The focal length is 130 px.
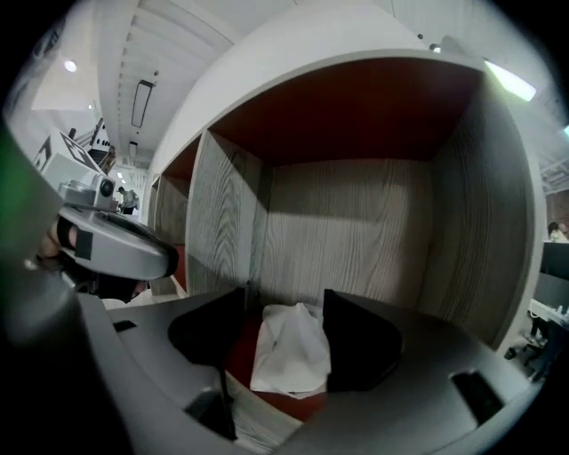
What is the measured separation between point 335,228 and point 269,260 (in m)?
0.126

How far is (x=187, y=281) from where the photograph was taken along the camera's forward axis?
130mm

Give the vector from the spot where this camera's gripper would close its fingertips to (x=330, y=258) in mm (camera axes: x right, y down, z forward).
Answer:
(71, -7, 76)

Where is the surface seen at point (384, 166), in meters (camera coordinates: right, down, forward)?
(0.134, -0.080, 0.148)

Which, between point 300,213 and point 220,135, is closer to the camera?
point 220,135

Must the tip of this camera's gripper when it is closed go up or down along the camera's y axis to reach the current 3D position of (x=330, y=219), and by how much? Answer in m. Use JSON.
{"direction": "up", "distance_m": 0.063}

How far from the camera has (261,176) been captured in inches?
8.51

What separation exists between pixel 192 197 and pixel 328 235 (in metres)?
0.179

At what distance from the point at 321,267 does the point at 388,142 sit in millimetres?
184

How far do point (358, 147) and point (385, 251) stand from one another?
5.33 inches

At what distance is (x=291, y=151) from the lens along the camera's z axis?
0.588ft

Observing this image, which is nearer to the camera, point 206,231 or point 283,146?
point 206,231

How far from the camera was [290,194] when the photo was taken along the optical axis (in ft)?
0.721

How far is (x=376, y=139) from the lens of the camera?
0.120 metres

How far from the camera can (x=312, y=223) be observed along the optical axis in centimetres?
19.9

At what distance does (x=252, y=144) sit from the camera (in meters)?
0.165

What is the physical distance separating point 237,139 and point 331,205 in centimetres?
15.6

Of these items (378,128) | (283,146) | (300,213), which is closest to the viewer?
(378,128)

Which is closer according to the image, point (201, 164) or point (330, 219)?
point (201, 164)

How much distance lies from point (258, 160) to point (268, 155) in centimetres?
2.0

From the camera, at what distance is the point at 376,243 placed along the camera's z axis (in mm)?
153

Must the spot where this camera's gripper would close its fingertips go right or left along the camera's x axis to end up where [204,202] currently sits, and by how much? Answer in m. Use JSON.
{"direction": "left", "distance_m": 0.086}

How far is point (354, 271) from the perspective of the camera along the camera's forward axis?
0.541 ft

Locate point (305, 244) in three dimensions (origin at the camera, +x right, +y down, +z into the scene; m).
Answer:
(0.031, 0.029, 0.203)

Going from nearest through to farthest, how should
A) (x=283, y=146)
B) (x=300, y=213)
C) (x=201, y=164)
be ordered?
(x=201, y=164), (x=283, y=146), (x=300, y=213)

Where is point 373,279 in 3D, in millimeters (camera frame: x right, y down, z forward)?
(116, 70, 151)

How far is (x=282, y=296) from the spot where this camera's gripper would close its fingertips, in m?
0.134
